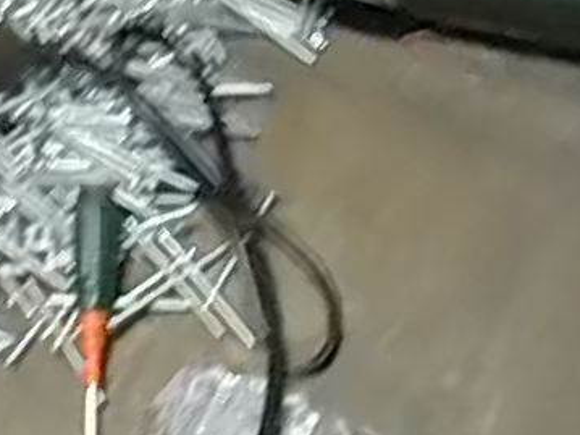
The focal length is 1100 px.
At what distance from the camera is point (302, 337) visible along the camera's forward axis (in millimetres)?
416

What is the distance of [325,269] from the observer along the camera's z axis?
16.81 inches

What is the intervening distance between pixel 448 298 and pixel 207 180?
4.09 inches

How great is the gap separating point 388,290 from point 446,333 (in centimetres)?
2.7

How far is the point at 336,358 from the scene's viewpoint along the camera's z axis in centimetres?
41.5

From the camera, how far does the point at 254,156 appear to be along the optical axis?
44.6cm

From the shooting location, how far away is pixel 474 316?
1.397ft

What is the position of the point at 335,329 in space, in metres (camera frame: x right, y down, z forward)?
(0.017, 0.042, 0.418)

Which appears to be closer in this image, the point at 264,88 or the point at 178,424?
the point at 178,424

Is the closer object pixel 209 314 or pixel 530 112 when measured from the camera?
pixel 209 314

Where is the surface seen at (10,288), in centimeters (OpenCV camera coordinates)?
(-10.8, 2.7, 42.1)

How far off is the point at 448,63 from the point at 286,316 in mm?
132

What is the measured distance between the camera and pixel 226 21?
0.475m

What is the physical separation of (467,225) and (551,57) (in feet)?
0.280

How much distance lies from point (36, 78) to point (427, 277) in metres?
0.171

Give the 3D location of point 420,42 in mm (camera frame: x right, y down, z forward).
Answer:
(56, -75, 475)

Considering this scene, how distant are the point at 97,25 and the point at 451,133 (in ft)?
0.494

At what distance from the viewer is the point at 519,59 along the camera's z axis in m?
0.468

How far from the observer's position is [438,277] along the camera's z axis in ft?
1.410

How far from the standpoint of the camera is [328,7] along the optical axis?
0.475 m
